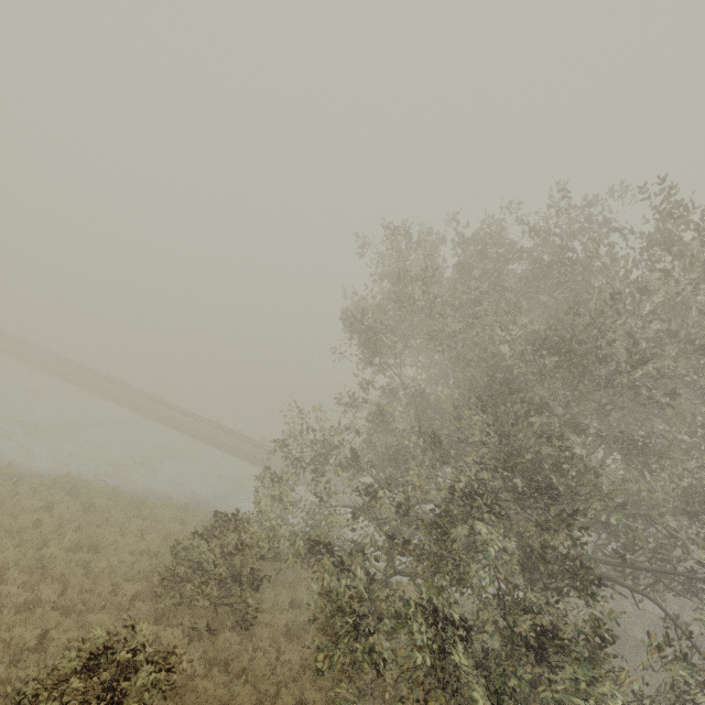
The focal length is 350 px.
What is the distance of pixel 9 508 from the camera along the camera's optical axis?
11.1 metres

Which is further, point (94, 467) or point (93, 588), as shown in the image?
point (94, 467)

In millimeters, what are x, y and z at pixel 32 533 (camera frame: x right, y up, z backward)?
(-9525, -5394, -10492)

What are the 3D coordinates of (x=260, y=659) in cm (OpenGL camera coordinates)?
(-246, -821, -944)

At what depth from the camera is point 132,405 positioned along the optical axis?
29.4 meters

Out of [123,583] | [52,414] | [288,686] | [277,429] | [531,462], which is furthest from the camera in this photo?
[277,429]

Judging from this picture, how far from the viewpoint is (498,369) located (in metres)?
9.28

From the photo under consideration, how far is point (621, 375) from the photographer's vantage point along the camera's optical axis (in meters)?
6.68

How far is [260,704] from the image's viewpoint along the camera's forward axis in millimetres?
8656

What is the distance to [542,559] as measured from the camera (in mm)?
7812

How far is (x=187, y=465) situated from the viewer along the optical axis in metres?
22.6

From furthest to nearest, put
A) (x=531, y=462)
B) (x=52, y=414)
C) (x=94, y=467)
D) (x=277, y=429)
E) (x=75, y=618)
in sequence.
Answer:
(x=277, y=429) → (x=52, y=414) → (x=94, y=467) → (x=75, y=618) → (x=531, y=462)

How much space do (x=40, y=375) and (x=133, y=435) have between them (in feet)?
40.1

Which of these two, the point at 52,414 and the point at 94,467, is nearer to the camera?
the point at 94,467

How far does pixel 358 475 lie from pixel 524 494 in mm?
6250

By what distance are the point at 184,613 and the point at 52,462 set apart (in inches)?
430

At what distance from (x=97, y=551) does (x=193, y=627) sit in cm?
458

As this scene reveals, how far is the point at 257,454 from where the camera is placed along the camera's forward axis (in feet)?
97.9

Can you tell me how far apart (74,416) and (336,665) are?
23625mm

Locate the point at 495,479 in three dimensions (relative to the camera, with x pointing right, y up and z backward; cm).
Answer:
(331, -296, -819)

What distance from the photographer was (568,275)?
386 inches
